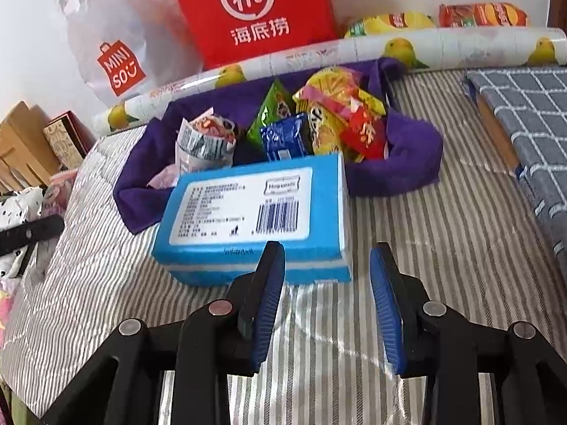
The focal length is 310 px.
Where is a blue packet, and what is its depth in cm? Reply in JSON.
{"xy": [286, 138], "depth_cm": 29.7}
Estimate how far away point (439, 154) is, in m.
0.256
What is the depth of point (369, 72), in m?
0.389
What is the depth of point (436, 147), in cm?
25.1
